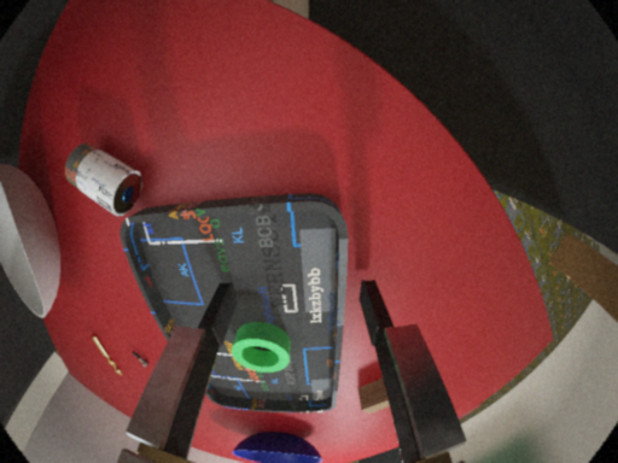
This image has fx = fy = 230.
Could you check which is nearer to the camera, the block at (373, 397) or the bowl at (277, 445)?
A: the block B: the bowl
A

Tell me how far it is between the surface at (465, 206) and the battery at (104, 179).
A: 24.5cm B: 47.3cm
A

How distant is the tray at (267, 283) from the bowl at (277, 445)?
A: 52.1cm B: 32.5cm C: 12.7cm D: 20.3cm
B

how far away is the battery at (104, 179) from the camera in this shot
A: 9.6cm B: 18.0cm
A

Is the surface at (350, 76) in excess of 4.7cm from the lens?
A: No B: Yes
B

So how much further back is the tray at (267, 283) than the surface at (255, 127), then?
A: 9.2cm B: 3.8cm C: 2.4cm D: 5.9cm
B

